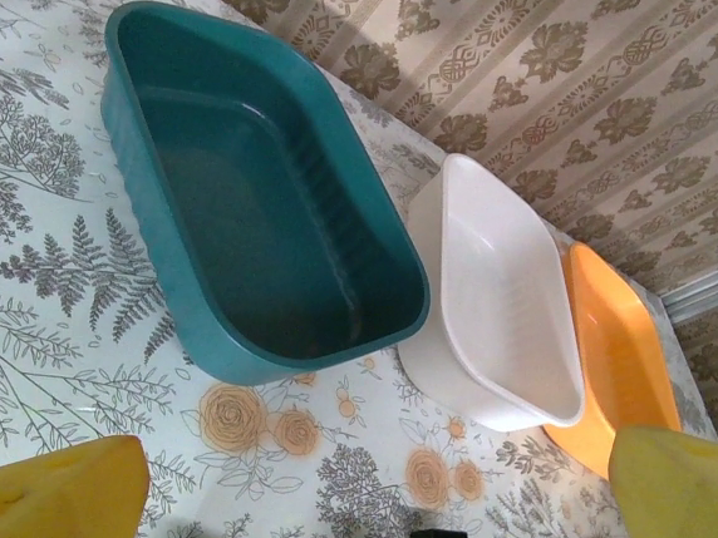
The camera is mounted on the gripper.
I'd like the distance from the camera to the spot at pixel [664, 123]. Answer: 584 millimeters
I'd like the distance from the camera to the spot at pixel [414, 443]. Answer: 342 millimeters
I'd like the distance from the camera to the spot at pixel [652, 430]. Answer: 83 millimeters
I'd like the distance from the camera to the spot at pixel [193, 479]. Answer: 243 millimeters
